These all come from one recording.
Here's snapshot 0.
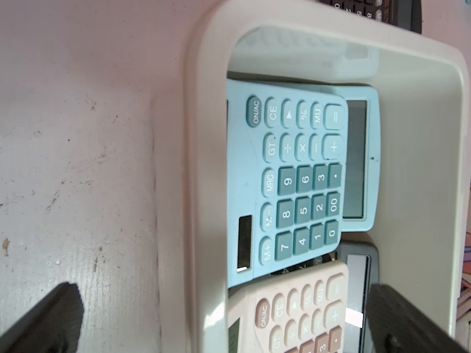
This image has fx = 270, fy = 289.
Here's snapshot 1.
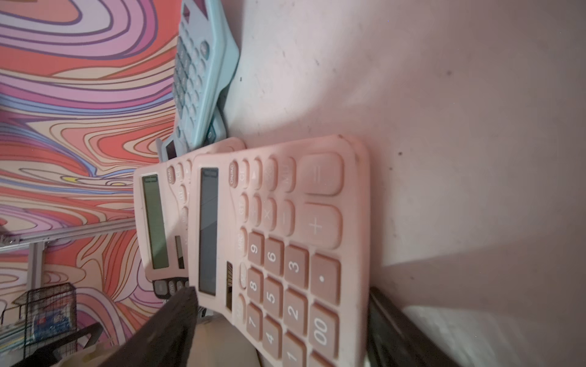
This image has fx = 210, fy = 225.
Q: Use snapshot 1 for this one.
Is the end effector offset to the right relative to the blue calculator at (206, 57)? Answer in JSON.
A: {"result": true}
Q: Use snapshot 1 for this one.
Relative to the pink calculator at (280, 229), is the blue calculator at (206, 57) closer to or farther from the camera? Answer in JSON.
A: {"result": "farther"}
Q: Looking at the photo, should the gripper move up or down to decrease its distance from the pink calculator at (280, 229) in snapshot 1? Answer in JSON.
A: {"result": "up"}
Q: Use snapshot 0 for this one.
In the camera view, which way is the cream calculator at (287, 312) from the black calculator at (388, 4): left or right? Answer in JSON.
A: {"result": "left"}
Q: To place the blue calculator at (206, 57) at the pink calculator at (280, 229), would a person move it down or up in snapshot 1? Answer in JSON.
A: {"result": "down"}
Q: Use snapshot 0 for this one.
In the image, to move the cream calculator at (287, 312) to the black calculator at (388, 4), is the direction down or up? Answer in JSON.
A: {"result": "up"}
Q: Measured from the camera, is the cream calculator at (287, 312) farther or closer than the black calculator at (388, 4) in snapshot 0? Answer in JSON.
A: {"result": "closer"}
